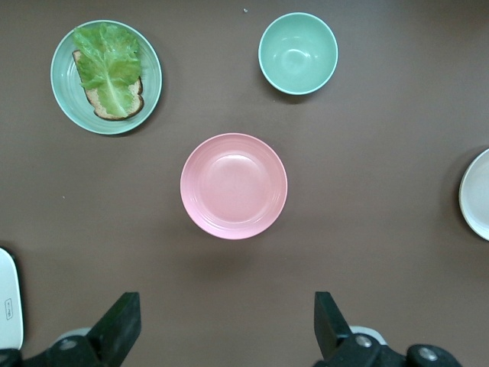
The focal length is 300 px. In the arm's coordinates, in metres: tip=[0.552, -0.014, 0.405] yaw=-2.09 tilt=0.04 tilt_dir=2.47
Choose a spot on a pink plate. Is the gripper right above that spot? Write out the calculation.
Pink plate: pixel (234, 186)
Where the gripper would land: (243, 192)
Error right in the image ~ -0.016 m
Error up in the image ~ 0.012 m
Image right, in the arm's axes = (cos(yaw), sin(yaw)) = (cos(-2.09), sin(-2.09)) = (-0.496, -0.868)
Image up, in the arm's axes = (-sin(yaw), cos(yaw)) = (0.868, -0.496)
Move = error right * image right + error up * image up = -0.016 * (-0.496, -0.868) + 0.012 * (0.868, -0.496) = (0.018, 0.008) m
Goal = tip + move = (0.552, -0.014) + (0.018, 0.008) = (0.570, -0.006) m
Distance to move = sqrt(0.018**2 + 0.008**2) = 0.01970 m
Lined up (within 0.02 m)? 0.01970 < 0.02, so yes
